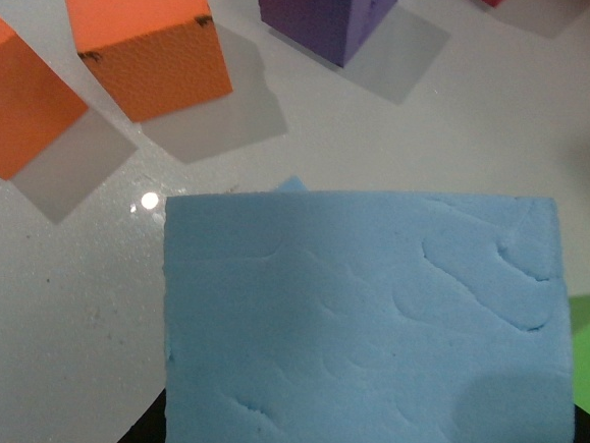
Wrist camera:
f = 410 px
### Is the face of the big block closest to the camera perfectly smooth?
No, its face has dents and crease marks.

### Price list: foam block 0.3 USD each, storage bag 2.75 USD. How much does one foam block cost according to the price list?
One foam block costs 0.3 USD.

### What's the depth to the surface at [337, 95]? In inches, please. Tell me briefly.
Roughly 9.1 inches.

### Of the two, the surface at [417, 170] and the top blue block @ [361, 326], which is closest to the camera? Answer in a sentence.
The top blue block @ [361, 326] is closest.

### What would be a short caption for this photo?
Colorful blocks seen up close

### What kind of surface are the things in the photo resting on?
They are on a pale, slightly shiny surface with small specks on it.

